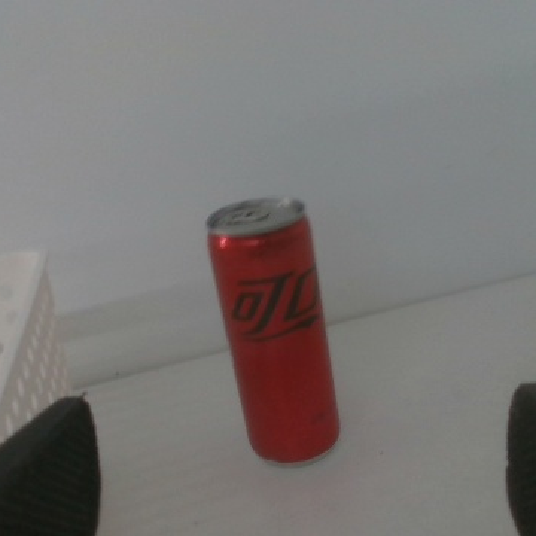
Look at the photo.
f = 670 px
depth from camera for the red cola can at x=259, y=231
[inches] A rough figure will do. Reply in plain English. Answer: Roughly 14 inches.
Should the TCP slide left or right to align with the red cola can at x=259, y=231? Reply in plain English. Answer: Going by the photo, left.
